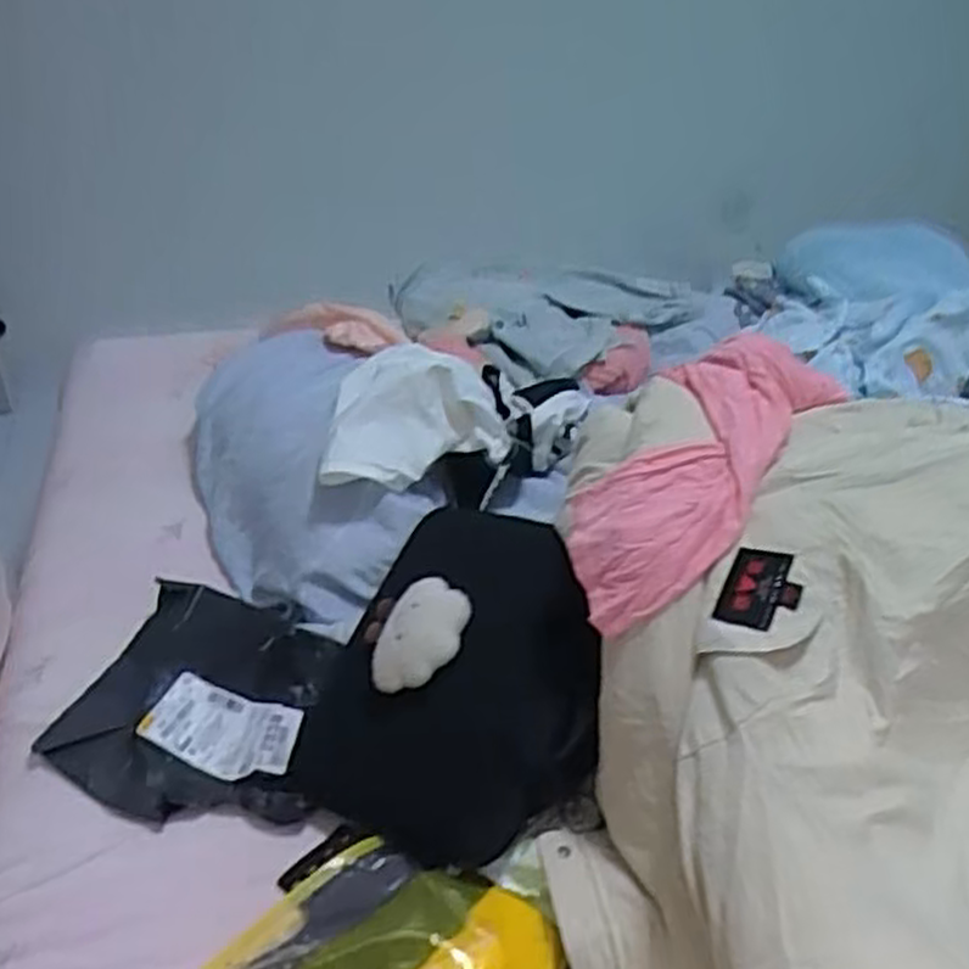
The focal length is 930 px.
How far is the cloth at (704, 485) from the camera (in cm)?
79.4
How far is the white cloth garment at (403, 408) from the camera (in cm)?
102.1
